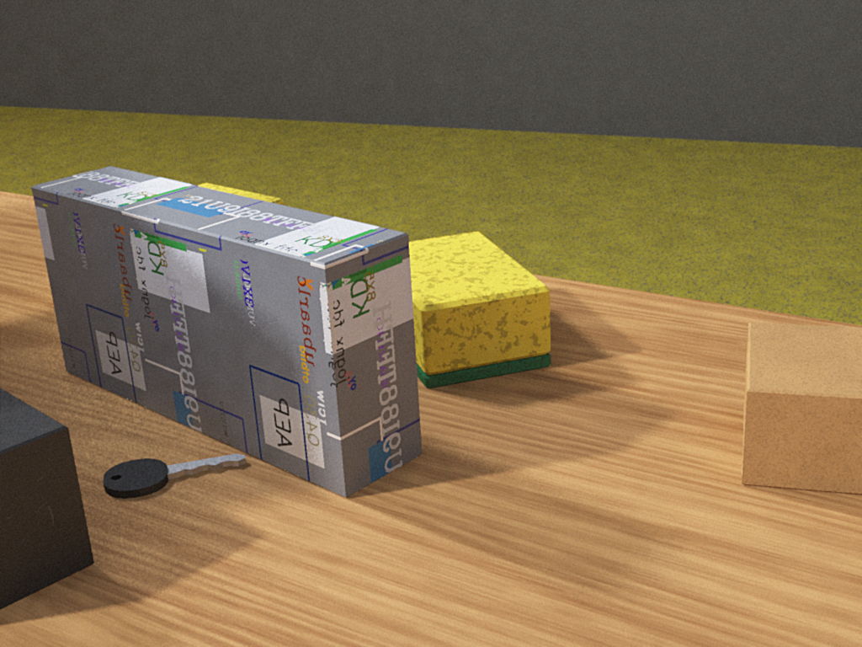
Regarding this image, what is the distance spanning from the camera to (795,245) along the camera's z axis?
2.488 m

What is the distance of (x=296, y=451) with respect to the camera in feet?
1.390

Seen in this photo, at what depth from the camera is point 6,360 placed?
1.806ft

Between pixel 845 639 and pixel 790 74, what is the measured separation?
3180mm

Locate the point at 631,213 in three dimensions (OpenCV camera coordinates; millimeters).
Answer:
(490, -268, 2774)

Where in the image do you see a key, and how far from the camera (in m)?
(156, 474), 0.429 m

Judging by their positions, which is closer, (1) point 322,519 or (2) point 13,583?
(2) point 13,583

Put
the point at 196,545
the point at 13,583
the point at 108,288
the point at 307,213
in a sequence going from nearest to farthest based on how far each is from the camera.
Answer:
the point at 13,583
the point at 196,545
the point at 307,213
the point at 108,288

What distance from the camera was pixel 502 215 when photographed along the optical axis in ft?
9.244

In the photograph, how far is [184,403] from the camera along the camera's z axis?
18.43 inches

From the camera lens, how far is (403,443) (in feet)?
1.409

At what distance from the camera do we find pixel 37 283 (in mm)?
655

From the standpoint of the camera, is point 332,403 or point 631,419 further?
point 631,419

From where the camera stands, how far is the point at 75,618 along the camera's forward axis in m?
0.353

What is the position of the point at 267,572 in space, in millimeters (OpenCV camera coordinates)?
(-54, 81, 371)

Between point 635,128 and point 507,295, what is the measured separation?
3139mm

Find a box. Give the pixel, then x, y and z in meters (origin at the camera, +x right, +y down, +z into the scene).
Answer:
(239,319), at (-0.071, -0.001, 0.422)

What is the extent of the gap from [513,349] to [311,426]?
0.121m

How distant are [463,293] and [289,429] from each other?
0.361 feet
